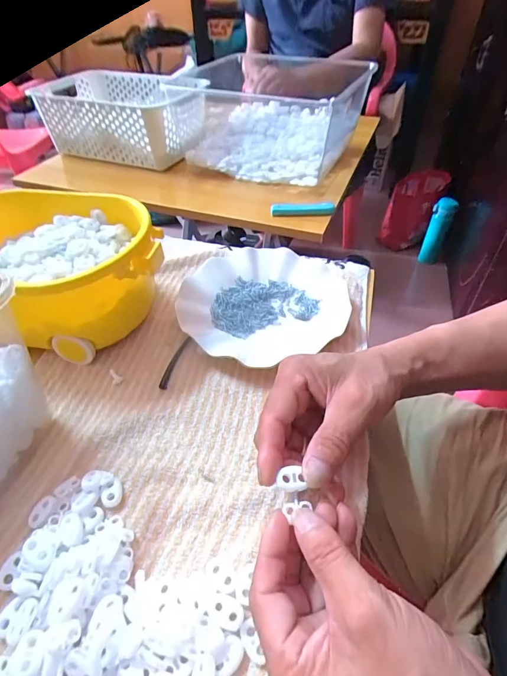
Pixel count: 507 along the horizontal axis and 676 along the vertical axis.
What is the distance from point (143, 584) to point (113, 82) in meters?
0.917

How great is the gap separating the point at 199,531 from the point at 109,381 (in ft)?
0.542

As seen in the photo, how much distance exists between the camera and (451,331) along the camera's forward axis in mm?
305

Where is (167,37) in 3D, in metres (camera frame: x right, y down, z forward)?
(-0.368, -1.287, 1.623)

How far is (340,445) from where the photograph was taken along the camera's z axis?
237mm

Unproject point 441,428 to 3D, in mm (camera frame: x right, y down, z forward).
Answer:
(191, 92, 384)

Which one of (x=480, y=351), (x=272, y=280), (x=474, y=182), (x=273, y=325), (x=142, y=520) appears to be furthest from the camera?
(x=474, y=182)

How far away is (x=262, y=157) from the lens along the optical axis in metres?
0.725

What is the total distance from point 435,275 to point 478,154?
0.413m

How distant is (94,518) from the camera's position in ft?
0.891

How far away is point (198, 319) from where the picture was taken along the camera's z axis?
15.68 inches

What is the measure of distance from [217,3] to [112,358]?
54.85 inches

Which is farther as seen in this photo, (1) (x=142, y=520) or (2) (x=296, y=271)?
(2) (x=296, y=271)

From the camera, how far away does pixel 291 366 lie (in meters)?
0.263

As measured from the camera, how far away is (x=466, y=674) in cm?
16.0

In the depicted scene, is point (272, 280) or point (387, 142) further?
point (387, 142)

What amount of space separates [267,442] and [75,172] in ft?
2.328

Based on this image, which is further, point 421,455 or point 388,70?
point 388,70

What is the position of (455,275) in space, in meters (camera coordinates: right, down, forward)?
(0.740, -0.228, 1.385)

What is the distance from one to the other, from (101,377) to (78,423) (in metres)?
0.050

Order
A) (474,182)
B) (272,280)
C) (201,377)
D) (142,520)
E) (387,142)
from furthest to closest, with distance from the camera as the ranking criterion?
(387,142)
(474,182)
(272,280)
(201,377)
(142,520)

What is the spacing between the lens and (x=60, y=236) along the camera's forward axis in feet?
1.256

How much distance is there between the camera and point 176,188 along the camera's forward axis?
64.6 centimetres
